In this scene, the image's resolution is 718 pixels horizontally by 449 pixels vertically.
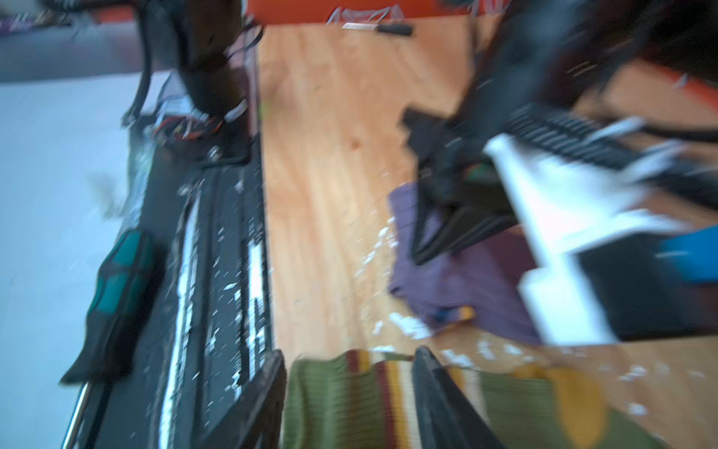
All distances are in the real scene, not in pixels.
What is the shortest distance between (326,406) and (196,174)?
0.838 feet

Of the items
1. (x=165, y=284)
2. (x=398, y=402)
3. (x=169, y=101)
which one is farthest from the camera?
(x=169, y=101)

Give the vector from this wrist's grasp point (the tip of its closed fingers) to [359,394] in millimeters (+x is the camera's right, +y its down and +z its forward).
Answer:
(7, 61, 74)

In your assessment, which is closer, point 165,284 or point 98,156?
point 165,284

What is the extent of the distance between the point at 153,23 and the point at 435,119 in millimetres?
258

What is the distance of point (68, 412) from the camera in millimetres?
165

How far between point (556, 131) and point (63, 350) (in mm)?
331

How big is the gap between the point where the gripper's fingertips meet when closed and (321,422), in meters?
0.094

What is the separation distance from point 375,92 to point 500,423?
1.267ft

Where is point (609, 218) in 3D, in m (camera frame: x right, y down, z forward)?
(0.094, 0.000, 0.091)

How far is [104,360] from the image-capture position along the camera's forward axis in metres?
0.166

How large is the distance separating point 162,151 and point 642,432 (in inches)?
18.99

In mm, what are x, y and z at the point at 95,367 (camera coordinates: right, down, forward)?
(-164, 91, 162)

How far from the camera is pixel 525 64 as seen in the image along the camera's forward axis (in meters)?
0.120

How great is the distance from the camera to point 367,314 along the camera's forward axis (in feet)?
0.690

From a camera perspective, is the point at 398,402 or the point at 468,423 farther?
the point at 398,402

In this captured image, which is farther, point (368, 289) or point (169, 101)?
point (169, 101)

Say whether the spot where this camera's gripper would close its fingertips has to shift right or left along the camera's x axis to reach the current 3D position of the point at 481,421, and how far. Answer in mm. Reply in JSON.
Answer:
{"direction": "right", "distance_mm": 33}

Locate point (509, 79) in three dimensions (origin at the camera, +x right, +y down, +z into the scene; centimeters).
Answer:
(7.9, -6.4, 12.5)

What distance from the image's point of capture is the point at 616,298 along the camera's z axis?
0.085 m

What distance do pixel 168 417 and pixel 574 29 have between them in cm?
30.4

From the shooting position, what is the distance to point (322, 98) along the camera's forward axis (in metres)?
0.376

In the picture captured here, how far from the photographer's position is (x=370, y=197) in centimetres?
27.8

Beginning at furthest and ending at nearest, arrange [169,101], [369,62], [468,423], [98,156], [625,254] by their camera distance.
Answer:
1. [369,62]
2. [169,101]
3. [98,156]
4. [625,254]
5. [468,423]

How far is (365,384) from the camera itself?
17.4 cm

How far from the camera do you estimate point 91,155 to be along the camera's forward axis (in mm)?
285

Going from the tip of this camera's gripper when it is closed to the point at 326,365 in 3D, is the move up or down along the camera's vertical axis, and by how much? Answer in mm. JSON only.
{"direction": "down", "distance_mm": 50}
